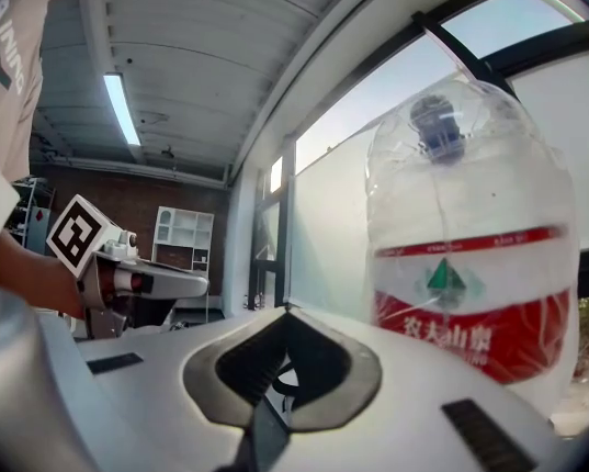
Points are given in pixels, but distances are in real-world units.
Euclidean the spot at 161,114–the spot at 244,249:
2.27 metres
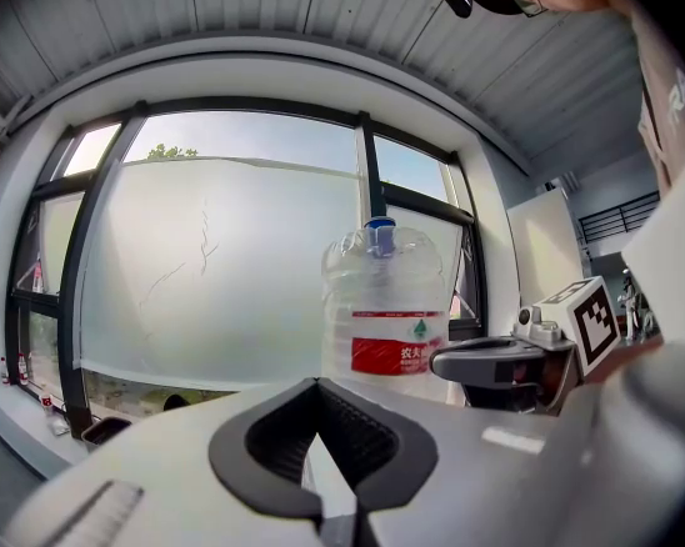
Euclidean the jug @ 385,315–the spot at 220,167:
1.18 metres
